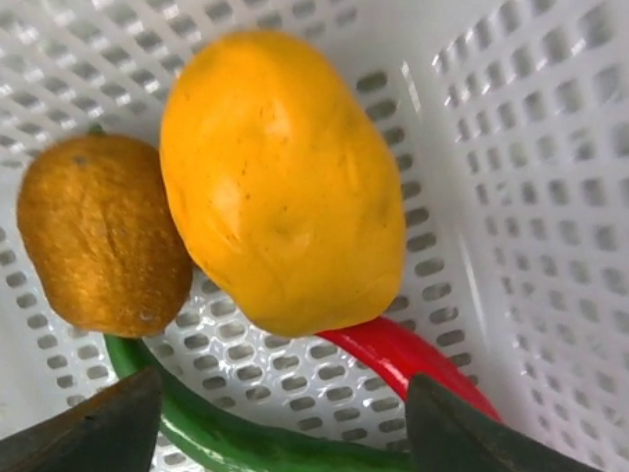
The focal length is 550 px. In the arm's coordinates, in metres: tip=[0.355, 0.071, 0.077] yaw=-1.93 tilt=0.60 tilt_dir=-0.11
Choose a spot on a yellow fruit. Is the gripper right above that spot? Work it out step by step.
Yellow fruit: at (280, 173)
Spot straight below the gripper: (313, 317)
Error right in the picture ≈ 0.000 m
Error up in the picture ≈ 0.057 m
Picture right, in the arm's axes = (cos(yaw), sin(yaw)) = (cos(-1.93), sin(-1.93)) = (-0.352, -0.936)
Picture up, in the arm's axes = (-sin(yaw), cos(yaw)) = (0.936, -0.352)
Move = error right * picture right + error up * picture up = 0.000 * (-0.352, -0.936) + 0.057 * (0.936, -0.352) = (0.053, -0.020) m
New position = tip + move = (0.355, 0.071) + (0.053, -0.020) = (0.408, 0.051) m
Length of the move = sqrt(0.053^2 + (-0.020)^2) = 0.057 m
Lined up (within 0.02 m)? 0.057 >= 0.02, so no
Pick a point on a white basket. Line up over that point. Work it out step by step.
White basket: at (554, 119)
Spot straight below the gripper: (313, 317)
Error right in the picture ≈ 0.062 m
Error up in the picture ≈ 0.068 m
Picture right, in the arm's axes = (cos(yaw), sin(yaw)) = (cos(-1.93), sin(-1.93)) = (-0.352, -0.936)
Picture up, in the arm's axes = (-sin(yaw), cos(yaw)) = (0.936, -0.352)
Move = error right * picture right + error up * picture up = 0.062 * (-0.352, -0.936) + 0.068 * (0.936, -0.352) = (0.042, -0.082) m
New position = tip + move = (0.355, 0.071) + (0.042, -0.082) = (0.397, -0.011) m
Length of the move = sqrt(0.042^2 + (-0.082)^2) = 0.092 m
Lined up before moving (within 0.02 m)? 0.092 >= 0.02, so no
